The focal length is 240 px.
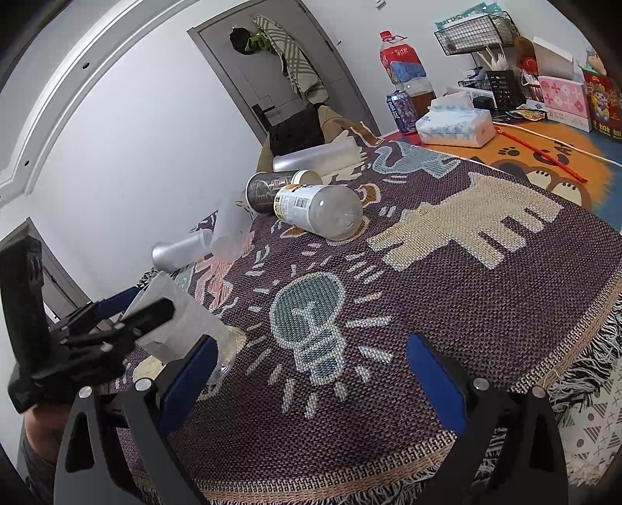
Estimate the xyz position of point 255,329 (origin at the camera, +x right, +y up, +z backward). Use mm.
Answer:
(-56, -65, -235)

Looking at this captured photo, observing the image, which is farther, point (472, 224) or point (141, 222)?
point (141, 222)

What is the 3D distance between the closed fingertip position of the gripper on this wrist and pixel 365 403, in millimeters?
60

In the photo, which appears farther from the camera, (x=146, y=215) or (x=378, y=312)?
(x=146, y=215)

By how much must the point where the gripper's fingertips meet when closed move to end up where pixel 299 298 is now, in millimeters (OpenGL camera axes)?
(-13, 4, -108)

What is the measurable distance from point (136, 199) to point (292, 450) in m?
2.211

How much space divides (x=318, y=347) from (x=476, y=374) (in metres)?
0.119

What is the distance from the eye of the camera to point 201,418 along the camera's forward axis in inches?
6.82

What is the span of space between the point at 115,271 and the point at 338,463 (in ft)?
8.919

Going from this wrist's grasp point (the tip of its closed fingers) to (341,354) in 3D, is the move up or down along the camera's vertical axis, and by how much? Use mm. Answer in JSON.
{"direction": "down", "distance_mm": 29}

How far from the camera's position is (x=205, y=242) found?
1.551 ft

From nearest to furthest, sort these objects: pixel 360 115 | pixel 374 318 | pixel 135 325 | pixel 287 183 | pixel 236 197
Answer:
pixel 135 325 → pixel 374 318 → pixel 287 183 → pixel 236 197 → pixel 360 115

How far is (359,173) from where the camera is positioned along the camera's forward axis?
419 millimetres

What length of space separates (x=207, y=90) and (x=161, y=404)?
198.7cm

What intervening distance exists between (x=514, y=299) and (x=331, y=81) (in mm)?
1960

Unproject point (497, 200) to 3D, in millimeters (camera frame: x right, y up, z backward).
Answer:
(197, 70, -188)

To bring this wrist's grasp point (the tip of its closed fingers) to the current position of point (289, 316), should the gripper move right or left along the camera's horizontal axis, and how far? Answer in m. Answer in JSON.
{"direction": "left", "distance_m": 0.021}

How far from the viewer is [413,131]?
1.607 ft

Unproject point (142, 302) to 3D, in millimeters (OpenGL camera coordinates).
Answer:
(-127, -27, -145)

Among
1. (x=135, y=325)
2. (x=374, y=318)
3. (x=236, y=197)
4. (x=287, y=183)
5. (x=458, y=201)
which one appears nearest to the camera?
(x=135, y=325)

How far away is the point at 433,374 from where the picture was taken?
3.20 inches

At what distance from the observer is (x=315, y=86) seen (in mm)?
1339

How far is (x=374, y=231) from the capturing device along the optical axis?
25.6 cm

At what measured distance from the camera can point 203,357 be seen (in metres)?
0.097

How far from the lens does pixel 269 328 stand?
226 millimetres

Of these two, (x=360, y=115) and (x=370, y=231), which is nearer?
(x=370, y=231)

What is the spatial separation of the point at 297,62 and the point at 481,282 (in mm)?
1799
